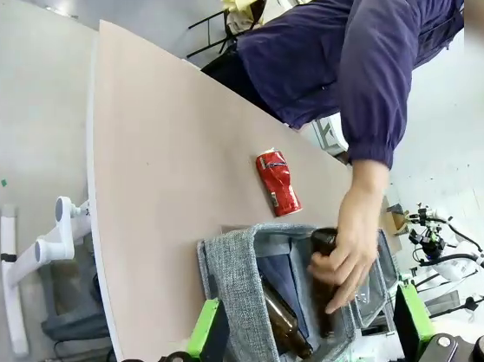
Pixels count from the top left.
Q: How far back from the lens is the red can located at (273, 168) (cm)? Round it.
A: 58 centimeters from the camera.
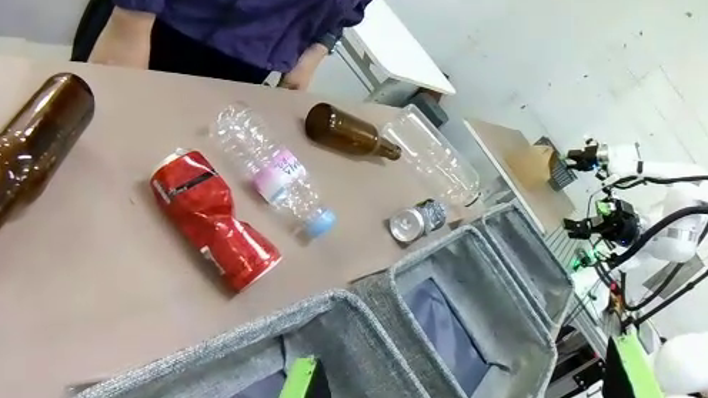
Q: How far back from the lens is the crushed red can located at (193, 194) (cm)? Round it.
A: 40 centimeters from the camera.
